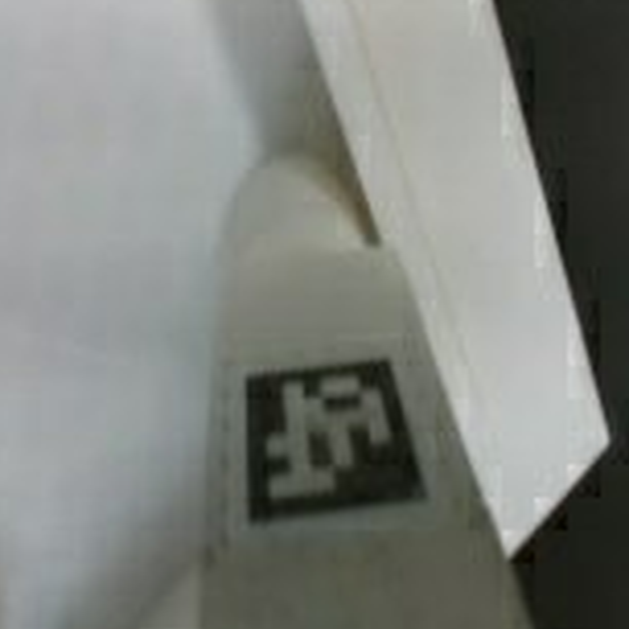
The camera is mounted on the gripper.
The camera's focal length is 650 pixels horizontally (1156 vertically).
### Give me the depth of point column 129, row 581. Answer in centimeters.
Approximately 15.7 centimetres.

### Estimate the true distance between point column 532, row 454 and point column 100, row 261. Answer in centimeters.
About 9.4 centimetres, straight-line.

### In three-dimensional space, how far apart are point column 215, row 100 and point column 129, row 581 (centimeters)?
It comes to 6.9 centimetres.

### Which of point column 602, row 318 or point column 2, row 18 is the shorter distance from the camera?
Point column 2, row 18, by the look of it.

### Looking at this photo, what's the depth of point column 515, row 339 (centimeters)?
That's 12.7 centimetres.

